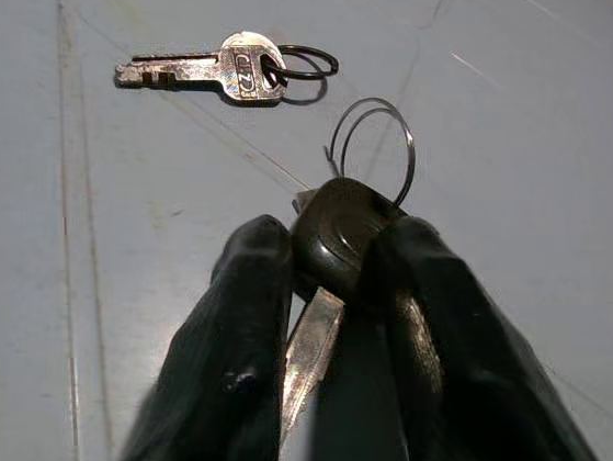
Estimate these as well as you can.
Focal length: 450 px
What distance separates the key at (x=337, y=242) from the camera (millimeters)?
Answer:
103 mm from the camera.
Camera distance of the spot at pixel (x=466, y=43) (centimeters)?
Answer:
The spot at pixel (x=466, y=43) sits about 18.9 cm away.
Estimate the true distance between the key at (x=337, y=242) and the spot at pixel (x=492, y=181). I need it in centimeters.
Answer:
Somewhere around 7.5 cm.
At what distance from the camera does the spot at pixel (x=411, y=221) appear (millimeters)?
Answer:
The spot at pixel (x=411, y=221) sits about 97 mm away.
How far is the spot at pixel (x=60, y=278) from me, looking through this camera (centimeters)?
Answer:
That's 9.2 cm.
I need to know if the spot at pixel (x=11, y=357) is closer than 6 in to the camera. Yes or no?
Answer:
yes
